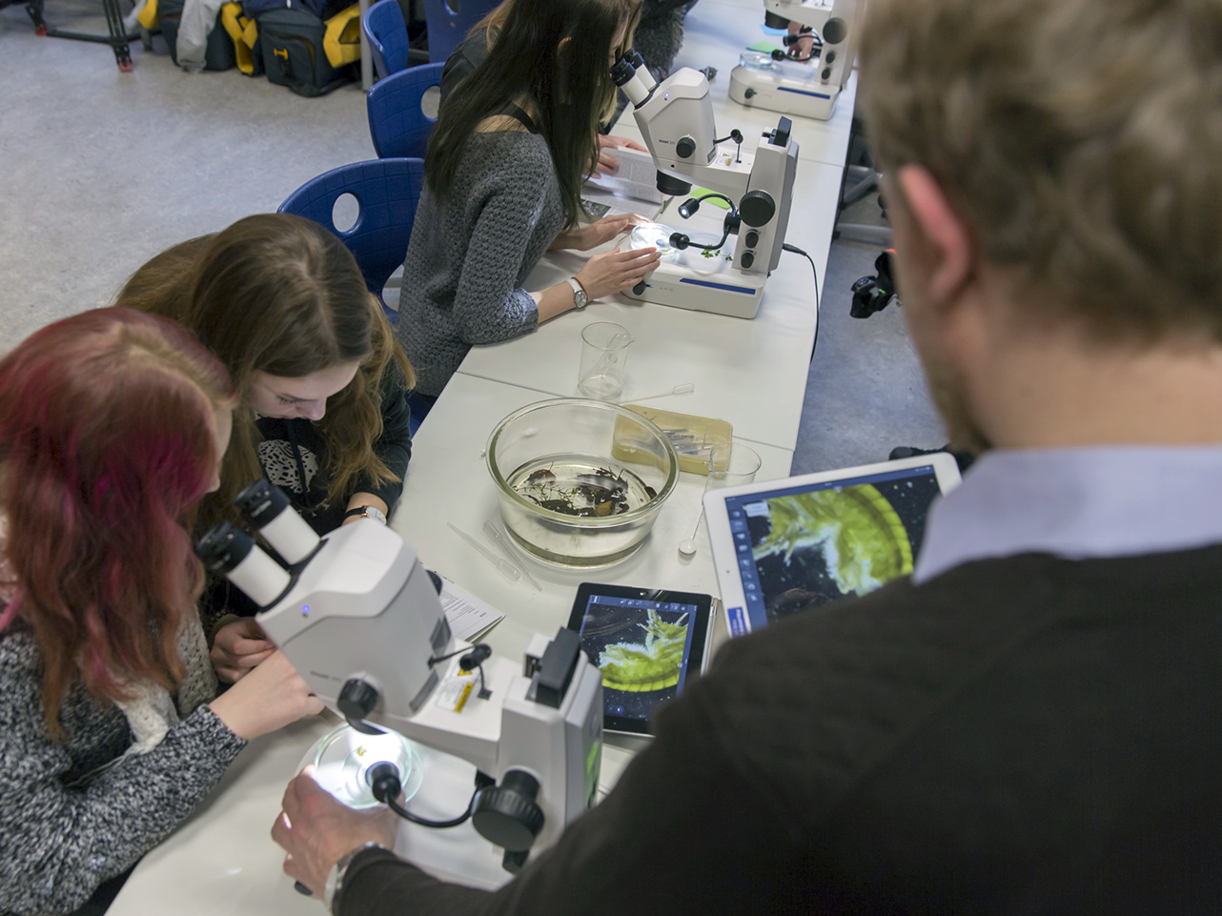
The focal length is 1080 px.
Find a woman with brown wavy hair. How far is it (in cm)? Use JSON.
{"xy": [287, 381], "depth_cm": 107.5}
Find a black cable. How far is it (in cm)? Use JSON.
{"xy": [818, 292], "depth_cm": 160.7}
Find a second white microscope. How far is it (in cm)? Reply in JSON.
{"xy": [718, 176], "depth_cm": 149.3}
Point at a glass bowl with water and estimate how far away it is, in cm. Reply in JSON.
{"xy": [580, 480], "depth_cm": 121.4}
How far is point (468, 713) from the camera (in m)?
0.805
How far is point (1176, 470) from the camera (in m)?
0.522
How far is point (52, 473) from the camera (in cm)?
81.5
